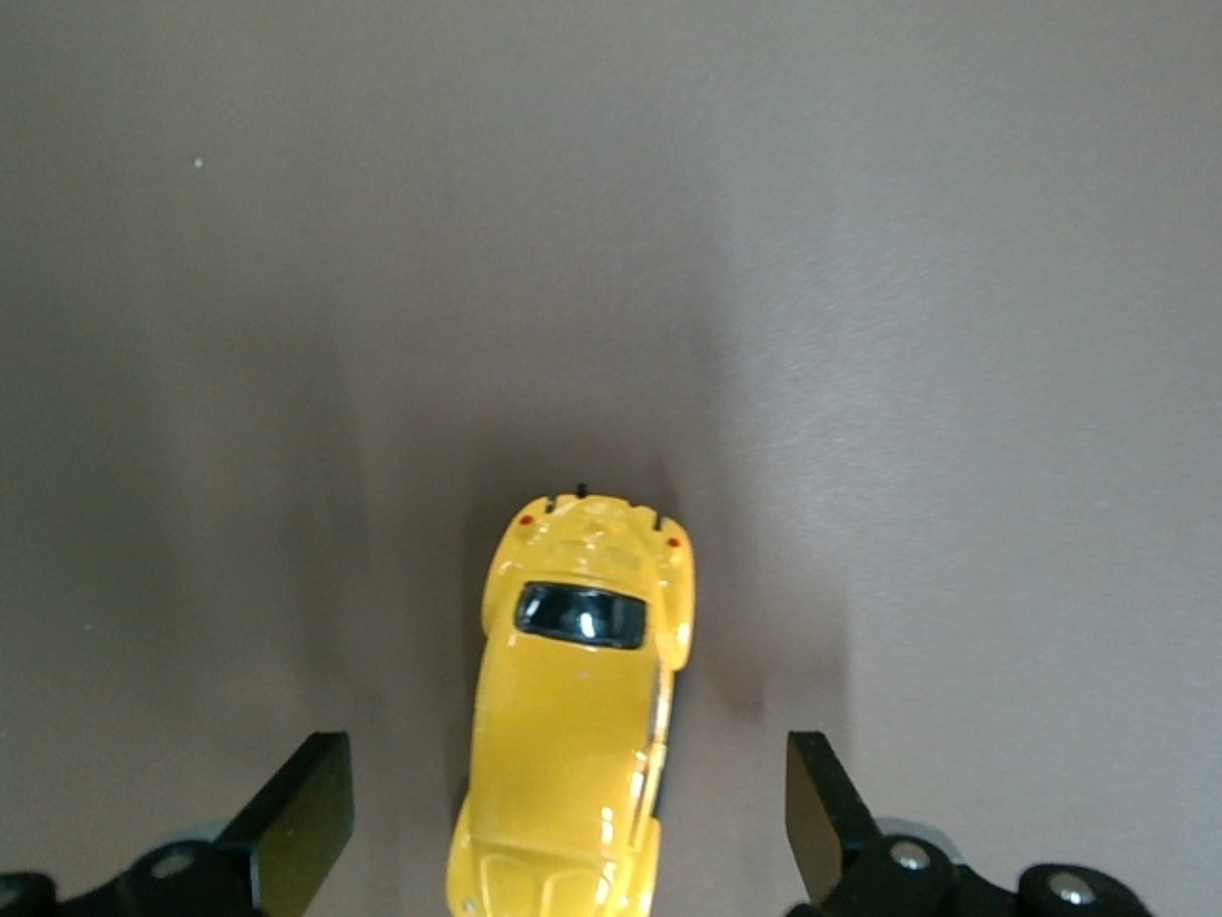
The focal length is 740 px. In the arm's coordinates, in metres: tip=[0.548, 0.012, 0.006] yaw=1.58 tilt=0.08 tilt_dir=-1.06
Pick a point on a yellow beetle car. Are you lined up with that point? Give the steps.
Yellow beetle car: at (587, 612)
Where the gripper would land: (570, 746)
Gap right in the image: about 0.006 m
Gap up in the image: about 0.035 m
Image right, in the arm's axes = (cos(yaw), sin(yaw)) = (cos(1.58), sin(1.58)) = (-0.009, 1.000)
Image up, in the arm's axes = (-sin(yaw), cos(yaw)) = (-1.000, -0.009)
Move = gap right * image right + gap up * image up = 0.006 * (-0.009, 1.000) + 0.035 * (-1.000, -0.009) = (-0.035, 0.006) m
Goal = tip + move = (0.548, 0.012) + (-0.035, 0.006) = (0.513, 0.018) m
Distance to move = sqrt((-0.035)^2 + 0.006^2) = 0.036 m
Lined up (within 0.02 m)? 0.036 >= 0.02, so no
